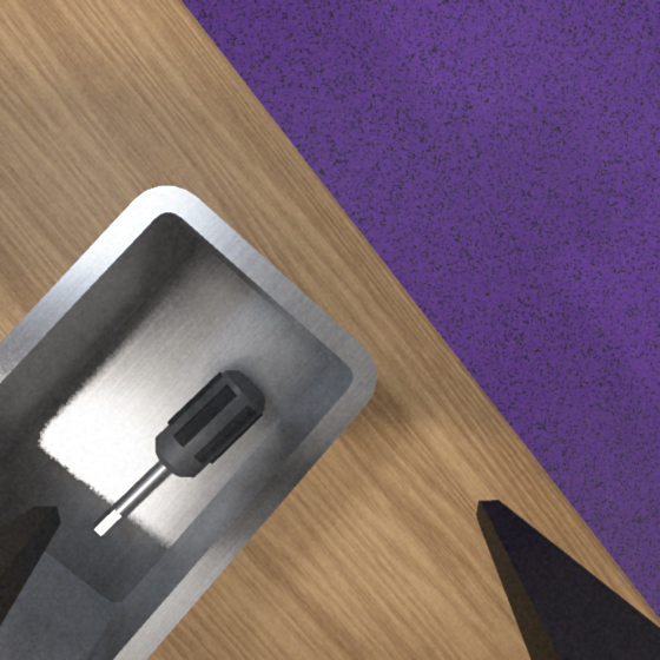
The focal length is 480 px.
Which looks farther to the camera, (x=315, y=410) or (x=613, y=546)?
(x=613, y=546)

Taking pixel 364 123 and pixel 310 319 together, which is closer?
pixel 310 319

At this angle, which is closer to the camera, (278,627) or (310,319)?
(310,319)

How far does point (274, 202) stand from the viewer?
0.192 m

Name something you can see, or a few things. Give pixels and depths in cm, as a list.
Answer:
- bin (125, 390): 18.3 cm
- screwdriver (193, 439): 16.5 cm

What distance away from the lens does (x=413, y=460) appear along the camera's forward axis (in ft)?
0.654

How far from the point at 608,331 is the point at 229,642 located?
3.077 ft

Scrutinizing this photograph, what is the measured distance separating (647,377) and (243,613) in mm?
987

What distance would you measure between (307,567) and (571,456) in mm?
873

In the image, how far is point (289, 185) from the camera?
19.2 cm

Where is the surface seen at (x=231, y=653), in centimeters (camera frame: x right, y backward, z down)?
(-3.9, -19.1, 12.8)

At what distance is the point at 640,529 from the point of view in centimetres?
93.6

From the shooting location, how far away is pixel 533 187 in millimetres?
903

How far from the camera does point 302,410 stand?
168 millimetres

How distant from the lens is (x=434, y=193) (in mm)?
880

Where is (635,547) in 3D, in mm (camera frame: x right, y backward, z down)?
(592, -936, 421)

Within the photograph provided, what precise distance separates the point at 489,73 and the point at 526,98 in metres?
0.083

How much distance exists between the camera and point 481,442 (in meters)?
0.203
